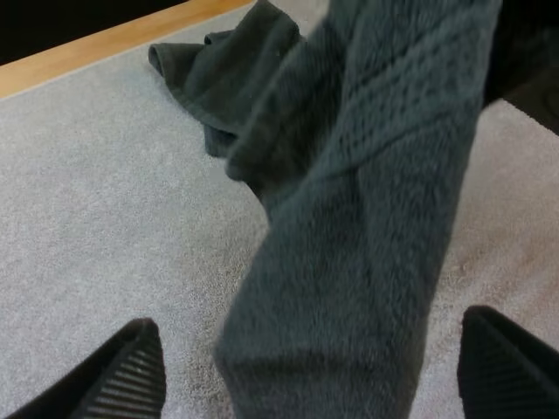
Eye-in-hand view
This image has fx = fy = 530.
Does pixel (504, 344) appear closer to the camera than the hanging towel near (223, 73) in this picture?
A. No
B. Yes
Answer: B
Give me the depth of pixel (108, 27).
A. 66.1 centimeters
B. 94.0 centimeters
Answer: A
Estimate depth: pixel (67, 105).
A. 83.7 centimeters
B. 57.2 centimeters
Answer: B
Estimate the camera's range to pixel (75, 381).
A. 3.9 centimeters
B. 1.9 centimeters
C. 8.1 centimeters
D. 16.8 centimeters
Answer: C
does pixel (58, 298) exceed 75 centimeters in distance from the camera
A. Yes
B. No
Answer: B
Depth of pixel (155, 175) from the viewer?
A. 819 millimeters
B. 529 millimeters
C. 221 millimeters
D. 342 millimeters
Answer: B
